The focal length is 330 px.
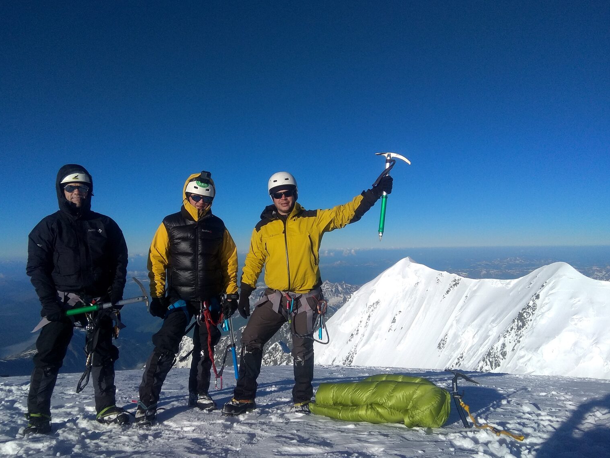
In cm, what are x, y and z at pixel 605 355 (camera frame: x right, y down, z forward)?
(3745, 1586, 4227)

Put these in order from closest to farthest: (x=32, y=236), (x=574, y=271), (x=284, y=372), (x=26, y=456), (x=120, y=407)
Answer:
(x=26, y=456)
(x=32, y=236)
(x=120, y=407)
(x=284, y=372)
(x=574, y=271)

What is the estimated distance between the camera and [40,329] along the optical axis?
15.3ft

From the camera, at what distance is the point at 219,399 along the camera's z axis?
21.2 ft

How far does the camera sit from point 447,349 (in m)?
67.7

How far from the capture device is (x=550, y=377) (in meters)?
9.62

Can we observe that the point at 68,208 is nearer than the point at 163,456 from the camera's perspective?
No

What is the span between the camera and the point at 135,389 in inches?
296

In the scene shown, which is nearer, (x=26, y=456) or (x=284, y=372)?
(x=26, y=456)

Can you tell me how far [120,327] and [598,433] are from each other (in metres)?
6.74

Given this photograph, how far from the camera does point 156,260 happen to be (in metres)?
5.43

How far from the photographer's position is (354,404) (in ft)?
15.9

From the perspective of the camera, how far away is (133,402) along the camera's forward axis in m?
5.88

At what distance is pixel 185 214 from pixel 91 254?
4.79 feet

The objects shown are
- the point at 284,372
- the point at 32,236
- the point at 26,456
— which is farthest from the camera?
the point at 284,372

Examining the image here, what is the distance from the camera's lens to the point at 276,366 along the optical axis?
12648 millimetres

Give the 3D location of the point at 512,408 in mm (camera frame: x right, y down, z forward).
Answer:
(3377, 2925, 5489)

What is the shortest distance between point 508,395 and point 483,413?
188cm

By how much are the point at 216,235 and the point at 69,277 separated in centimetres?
217

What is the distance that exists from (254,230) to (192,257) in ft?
3.85

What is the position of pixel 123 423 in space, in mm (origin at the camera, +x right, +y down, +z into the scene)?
(-2532, 2704, 4590)

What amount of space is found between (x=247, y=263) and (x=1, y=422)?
4.15m

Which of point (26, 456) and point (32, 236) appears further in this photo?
point (32, 236)
